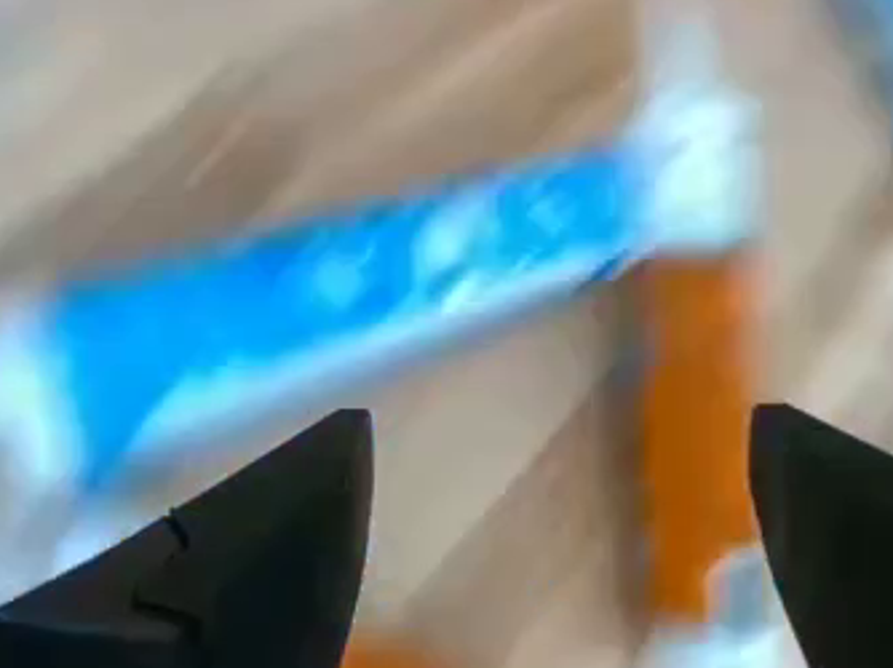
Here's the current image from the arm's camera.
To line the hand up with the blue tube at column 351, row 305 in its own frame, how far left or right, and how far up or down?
4.8 centimeters left and 2.6 centimeters down
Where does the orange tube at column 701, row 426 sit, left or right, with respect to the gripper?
right
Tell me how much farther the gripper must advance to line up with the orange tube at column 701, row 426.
about 19.0 centimeters
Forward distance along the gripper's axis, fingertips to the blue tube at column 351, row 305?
about 12.3 centimeters
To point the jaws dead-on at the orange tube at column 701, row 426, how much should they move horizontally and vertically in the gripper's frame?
6.8 centimeters right and 9.9 centimeters down
